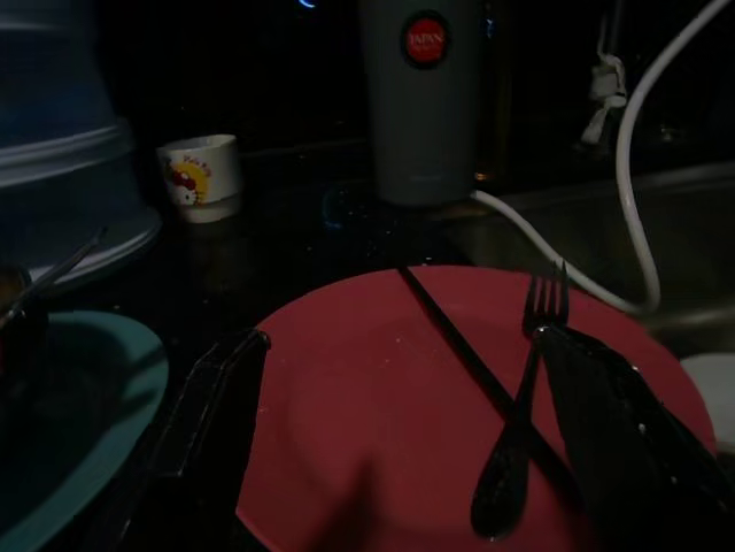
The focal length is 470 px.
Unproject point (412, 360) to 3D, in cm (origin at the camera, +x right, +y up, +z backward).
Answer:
(2.3, -4.8, -25.6)

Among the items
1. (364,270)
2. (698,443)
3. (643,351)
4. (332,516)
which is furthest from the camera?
(364,270)

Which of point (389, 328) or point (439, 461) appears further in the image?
point (389, 328)

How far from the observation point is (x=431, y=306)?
0.286 m

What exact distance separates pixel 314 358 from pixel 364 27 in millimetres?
331

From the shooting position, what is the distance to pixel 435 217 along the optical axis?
20.11 inches

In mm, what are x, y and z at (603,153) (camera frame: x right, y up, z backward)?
(289, 149, -578)

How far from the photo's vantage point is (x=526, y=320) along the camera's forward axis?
27.1 cm

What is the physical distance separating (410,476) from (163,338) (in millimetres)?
197

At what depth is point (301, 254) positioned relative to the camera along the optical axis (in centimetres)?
41.4

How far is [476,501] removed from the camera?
0.174 meters

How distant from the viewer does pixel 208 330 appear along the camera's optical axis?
312 millimetres

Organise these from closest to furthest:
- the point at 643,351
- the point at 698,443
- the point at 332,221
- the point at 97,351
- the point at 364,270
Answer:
the point at 698,443, the point at 643,351, the point at 97,351, the point at 364,270, the point at 332,221

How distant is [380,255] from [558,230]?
25.9cm

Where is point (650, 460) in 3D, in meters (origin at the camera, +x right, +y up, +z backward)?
(0.040, -0.026, -0.065)

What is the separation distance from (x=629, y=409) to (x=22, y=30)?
44.0 cm

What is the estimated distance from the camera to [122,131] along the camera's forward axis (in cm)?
42.5

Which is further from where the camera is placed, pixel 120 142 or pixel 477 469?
pixel 120 142

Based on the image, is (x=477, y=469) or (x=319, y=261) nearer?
(x=477, y=469)

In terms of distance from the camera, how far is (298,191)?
58.2cm

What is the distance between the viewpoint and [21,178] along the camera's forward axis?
13.68 inches

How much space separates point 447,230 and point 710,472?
17.90 inches

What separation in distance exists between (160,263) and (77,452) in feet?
0.801
